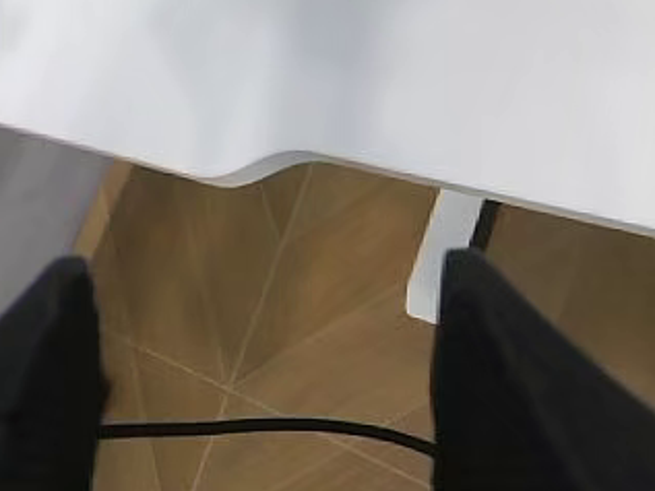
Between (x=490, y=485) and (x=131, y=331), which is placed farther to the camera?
(x=131, y=331)

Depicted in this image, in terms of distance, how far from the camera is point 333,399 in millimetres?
1343

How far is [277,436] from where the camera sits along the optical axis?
1.401 m

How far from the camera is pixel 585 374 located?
0.309 ft

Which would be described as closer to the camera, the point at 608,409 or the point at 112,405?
the point at 608,409

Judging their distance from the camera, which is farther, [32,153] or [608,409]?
[32,153]

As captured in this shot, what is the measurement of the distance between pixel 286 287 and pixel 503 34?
1.030 m

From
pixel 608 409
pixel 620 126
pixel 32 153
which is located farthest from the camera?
pixel 32 153

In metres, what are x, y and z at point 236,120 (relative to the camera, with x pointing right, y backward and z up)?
(-0.045, -0.498, 0.062)

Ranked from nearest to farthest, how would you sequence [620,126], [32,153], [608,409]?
[608,409] < [620,126] < [32,153]

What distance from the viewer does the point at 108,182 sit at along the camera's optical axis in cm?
170.9

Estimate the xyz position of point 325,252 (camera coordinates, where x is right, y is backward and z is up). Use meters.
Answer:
(-0.003, -1.407, -0.010)

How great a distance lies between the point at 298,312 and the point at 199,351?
0.185 meters

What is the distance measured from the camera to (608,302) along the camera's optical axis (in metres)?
1.135

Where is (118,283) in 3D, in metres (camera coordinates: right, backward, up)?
(-0.338, -1.644, -0.062)

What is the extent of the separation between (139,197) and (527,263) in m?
0.726

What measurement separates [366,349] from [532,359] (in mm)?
1239

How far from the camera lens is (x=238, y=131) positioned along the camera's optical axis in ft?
1.627

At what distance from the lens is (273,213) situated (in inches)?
58.39

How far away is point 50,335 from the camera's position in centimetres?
9.9

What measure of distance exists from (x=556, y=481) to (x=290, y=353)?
1.330 meters

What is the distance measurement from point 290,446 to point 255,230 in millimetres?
310

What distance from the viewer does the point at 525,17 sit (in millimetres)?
417
